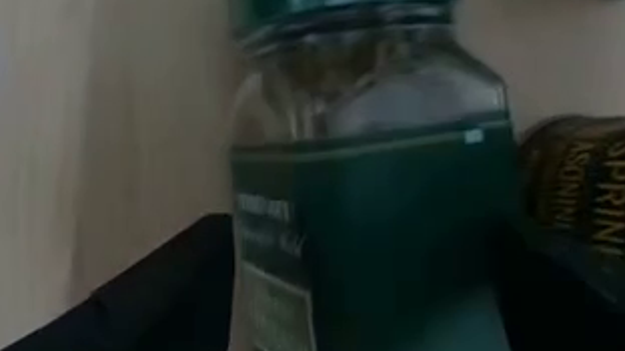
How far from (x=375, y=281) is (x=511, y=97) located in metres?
0.081

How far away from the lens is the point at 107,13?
0.142 m

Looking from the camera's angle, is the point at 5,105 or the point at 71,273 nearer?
the point at 71,273

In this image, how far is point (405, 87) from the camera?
10.1 centimetres

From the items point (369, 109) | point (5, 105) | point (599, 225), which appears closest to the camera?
point (369, 109)

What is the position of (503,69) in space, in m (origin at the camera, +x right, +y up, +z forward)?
(0.047, 0.026, 0.159)

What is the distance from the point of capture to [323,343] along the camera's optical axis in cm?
10.1

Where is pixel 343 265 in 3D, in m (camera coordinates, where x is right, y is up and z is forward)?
(0.005, -0.013, 0.098)

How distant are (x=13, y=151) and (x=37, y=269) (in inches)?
1.98

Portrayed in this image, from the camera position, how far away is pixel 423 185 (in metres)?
0.099

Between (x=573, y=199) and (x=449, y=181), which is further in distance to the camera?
(x=573, y=199)

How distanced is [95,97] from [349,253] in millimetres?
76

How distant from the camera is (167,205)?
0.148 metres

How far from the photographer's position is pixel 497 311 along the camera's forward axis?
0.346 ft

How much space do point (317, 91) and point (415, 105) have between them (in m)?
0.015

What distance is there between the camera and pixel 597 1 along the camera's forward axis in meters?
0.165

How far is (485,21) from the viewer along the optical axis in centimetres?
15.7

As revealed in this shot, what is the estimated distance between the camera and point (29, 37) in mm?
267

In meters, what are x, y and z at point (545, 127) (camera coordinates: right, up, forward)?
(0.056, 0.012, 0.157)

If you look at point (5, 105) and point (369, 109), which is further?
point (5, 105)

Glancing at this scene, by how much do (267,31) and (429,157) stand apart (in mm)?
34

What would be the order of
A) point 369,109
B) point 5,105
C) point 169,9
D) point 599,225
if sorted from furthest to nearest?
point 5,105, point 169,9, point 599,225, point 369,109

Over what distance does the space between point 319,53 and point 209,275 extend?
1.58 inches
